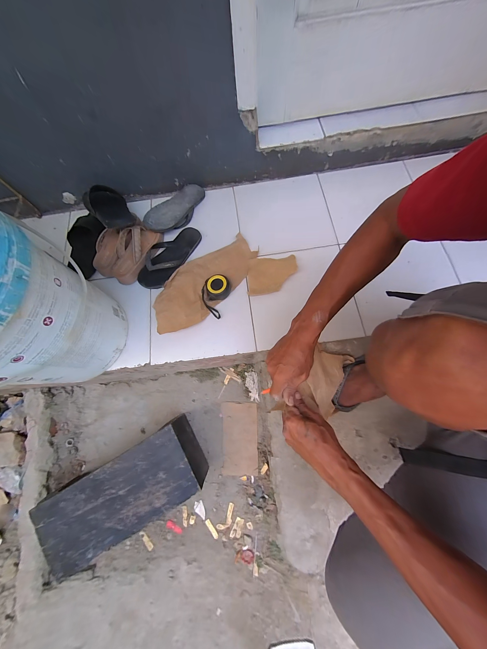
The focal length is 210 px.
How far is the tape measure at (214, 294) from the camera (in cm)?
62.3
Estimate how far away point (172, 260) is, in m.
0.647
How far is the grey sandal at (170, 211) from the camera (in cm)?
71.5
